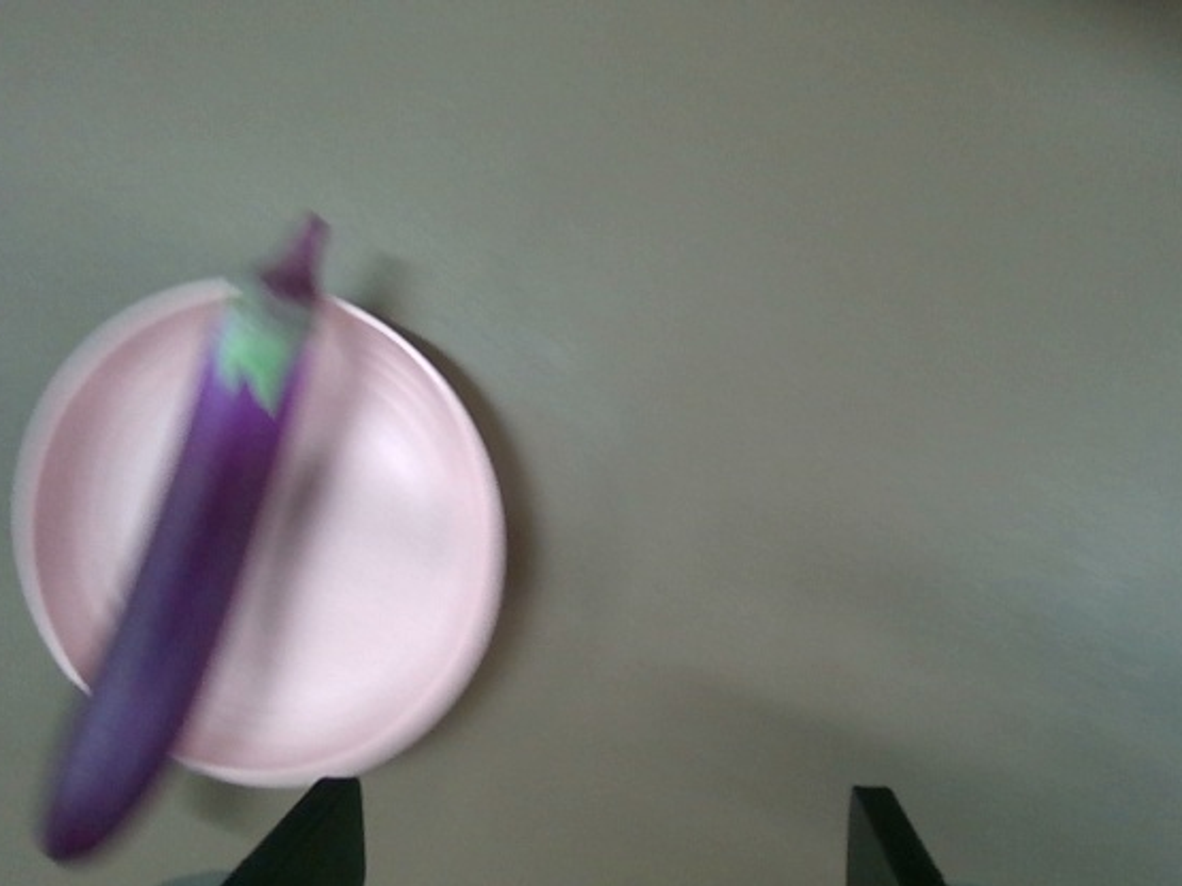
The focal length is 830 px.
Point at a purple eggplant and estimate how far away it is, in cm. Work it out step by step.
Location: (148, 680)
Endpoints: (84, 852), (310, 219)
Size in pixels = √((310 − 84)² + (852 − 219)²) = 672 px
True size ≈ 24.5 cm
Depth = focal length × true size / size in pixels = 830 × 24.5 / 672 = 30.3 cm
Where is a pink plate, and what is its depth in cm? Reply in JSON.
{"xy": [360, 622], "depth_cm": 34.4}
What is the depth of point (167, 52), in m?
0.341
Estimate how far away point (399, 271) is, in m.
0.340
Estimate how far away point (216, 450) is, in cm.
29.0
